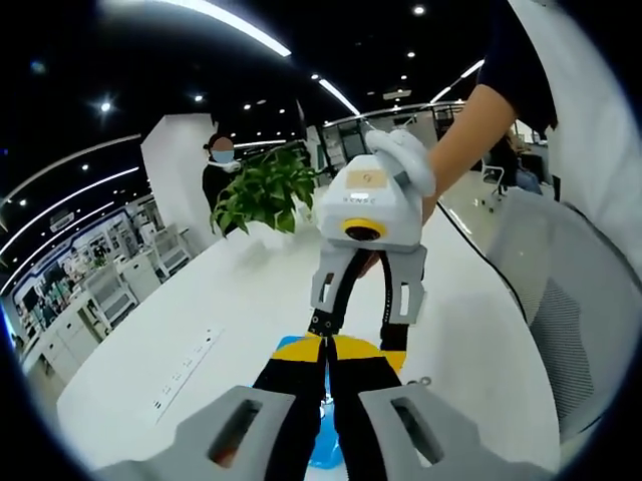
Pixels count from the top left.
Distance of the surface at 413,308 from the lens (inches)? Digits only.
5.9
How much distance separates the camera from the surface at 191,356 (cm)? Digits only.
32.7
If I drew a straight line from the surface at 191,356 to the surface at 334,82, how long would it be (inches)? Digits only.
192.1
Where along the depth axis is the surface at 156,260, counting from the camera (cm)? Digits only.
201.3
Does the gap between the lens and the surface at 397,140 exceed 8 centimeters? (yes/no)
yes
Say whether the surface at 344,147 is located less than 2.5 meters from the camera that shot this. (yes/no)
no
